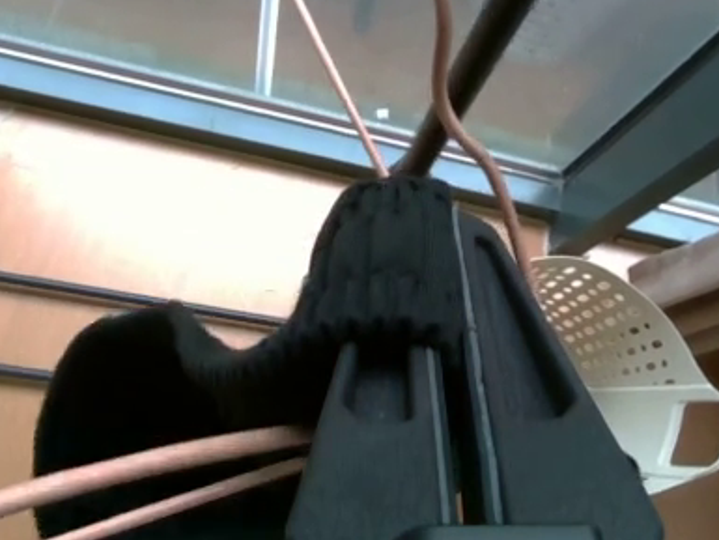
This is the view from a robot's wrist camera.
point (x=645, y=385) observed depth: 105 centimetres
point (x=47, y=316) depth beyond point (x=606, y=17): 19 centimetres
depth to point (x=236, y=47): 114 centimetres
depth of point (x=8, y=273): 110 centimetres
point (x=4, y=279) distance from lens: 110 centimetres
